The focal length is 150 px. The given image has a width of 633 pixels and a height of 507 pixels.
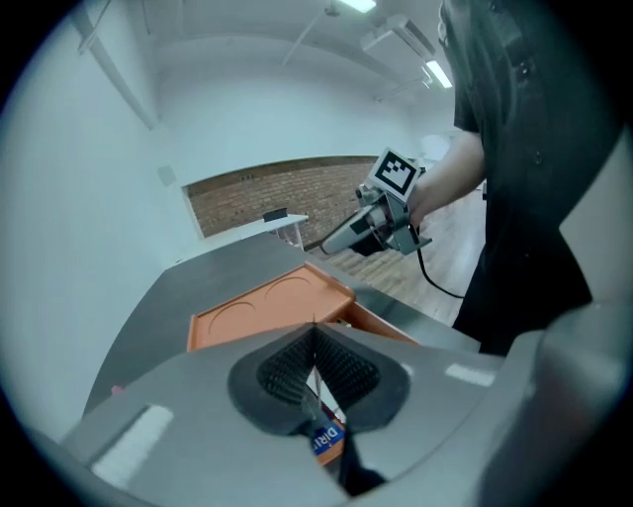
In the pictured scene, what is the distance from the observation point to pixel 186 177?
1.13 meters

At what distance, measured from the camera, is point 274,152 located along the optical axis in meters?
1.53

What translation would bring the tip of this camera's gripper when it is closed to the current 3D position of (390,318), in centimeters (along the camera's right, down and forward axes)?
(12.4, 5.7, 11.6)

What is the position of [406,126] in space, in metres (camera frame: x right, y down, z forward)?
(2.270, -3.097, 2.620)

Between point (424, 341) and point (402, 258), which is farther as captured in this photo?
point (402, 258)

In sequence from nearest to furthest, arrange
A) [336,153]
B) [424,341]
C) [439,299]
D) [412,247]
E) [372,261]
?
[424,341] < [412,247] < [439,299] < [372,261] < [336,153]

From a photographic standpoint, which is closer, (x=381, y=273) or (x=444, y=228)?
(x=381, y=273)

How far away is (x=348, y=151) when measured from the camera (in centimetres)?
203.7

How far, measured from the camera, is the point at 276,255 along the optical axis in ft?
1.88

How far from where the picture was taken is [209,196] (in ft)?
4.59

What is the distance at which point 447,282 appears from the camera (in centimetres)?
108.6

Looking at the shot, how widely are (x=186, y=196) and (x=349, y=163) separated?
2378 millimetres

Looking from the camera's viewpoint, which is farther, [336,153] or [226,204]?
[336,153]

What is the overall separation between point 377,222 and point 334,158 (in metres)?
2.37

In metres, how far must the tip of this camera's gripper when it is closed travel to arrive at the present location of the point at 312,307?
0.10

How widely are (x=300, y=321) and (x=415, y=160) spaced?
470.5 centimetres

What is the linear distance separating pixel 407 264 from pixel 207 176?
2307mm

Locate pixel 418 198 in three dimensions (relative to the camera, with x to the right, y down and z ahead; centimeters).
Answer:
(17.5, -9.0, 20.8)

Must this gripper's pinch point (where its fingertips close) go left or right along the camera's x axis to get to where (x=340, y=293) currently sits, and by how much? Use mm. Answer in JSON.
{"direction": "right", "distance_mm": 34}

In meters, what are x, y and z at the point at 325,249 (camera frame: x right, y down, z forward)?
(0.020, -0.007, 0.227)

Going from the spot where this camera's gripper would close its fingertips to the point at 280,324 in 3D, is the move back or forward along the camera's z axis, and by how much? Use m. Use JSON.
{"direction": "forward", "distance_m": 0.075}

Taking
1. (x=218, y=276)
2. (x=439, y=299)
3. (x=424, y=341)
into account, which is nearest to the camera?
(x=424, y=341)

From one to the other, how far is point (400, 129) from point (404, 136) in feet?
0.70

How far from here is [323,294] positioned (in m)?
0.22

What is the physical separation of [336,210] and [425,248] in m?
1.44

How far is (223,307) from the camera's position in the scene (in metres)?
0.23

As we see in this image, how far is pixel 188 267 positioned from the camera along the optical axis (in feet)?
2.20
